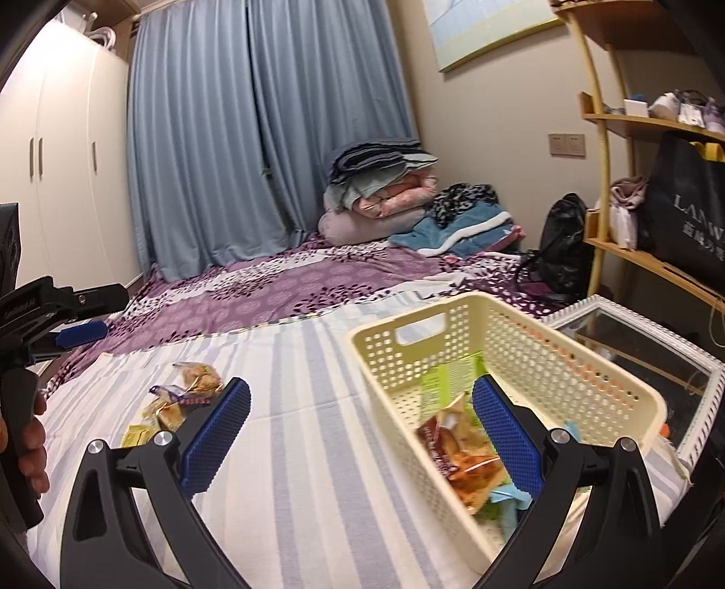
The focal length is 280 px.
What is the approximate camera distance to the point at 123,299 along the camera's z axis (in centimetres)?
13.5

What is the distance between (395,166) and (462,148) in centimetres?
41.8

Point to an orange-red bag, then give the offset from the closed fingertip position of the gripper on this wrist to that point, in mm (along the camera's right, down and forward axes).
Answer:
(462,449), offset (83, 88, 68)

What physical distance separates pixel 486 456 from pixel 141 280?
5.845 ft

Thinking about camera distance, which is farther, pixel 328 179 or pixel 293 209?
pixel 293 209

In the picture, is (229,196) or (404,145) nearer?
(404,145)

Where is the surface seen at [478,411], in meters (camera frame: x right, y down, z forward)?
(0.049, 0.047, 0.103)

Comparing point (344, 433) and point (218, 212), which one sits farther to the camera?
point (218, 212)

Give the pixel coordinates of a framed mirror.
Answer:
(635, 345)

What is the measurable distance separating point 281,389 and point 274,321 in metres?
0.422

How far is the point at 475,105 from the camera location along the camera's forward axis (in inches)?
41.95

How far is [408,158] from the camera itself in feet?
4.087

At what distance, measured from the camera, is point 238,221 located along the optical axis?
1.445 meters

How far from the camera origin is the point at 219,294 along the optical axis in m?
1.079

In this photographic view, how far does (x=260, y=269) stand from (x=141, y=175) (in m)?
1.005

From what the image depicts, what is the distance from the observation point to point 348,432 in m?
0.296

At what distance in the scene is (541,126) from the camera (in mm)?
762

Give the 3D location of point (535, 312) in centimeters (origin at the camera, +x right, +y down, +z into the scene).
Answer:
(46.3, 3.7, 64.4)

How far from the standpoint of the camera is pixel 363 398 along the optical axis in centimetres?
34.8

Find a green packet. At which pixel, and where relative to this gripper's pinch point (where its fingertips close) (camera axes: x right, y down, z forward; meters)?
[449, 381], offset (0.091, 0.051, 0.148)
